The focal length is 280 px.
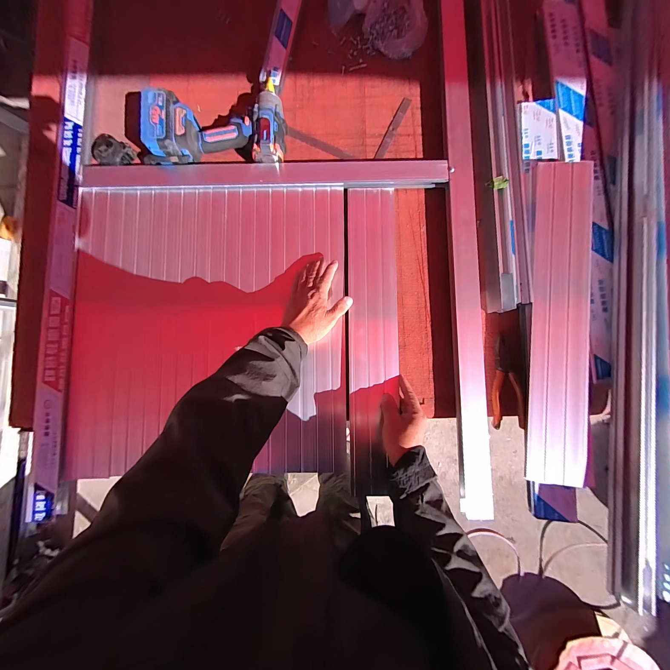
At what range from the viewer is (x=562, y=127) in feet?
1.835

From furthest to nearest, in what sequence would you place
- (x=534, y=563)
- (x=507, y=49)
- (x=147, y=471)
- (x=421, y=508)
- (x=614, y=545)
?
1. (x=534, y=563)
2. (x=507, y=49)
3. (x=614, y=545)
4. (x=421, y=508)
5. (x=147, y=471)

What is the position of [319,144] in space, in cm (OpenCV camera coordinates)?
(-3.3, -38.8, 58.2)

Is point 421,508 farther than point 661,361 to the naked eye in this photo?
No

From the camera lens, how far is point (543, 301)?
19.82 inches

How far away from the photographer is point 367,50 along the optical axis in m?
0.591

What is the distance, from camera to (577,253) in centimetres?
49.9

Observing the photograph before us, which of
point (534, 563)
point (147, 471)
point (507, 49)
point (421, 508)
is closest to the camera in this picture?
point (147, 471)

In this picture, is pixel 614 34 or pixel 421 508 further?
pixel 614 34

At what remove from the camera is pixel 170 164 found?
563 millimetres

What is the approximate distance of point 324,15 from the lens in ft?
1.942

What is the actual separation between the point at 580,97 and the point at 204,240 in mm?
786

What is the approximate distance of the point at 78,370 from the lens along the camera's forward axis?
53.1 cm

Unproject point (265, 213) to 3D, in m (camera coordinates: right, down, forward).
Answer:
(-0.135, -0.235, 0.553)

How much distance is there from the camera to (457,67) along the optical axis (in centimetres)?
55.8

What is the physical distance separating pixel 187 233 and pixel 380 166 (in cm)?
40.6

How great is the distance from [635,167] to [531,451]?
536 mm

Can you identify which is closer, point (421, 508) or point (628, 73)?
point (421, 508)

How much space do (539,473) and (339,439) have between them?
0.340 meters

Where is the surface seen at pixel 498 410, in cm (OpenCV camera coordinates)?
(29.7, 13.7, 51.8)

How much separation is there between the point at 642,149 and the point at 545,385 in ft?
1.503

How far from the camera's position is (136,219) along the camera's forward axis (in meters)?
0.555

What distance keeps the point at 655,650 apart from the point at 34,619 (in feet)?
6.798
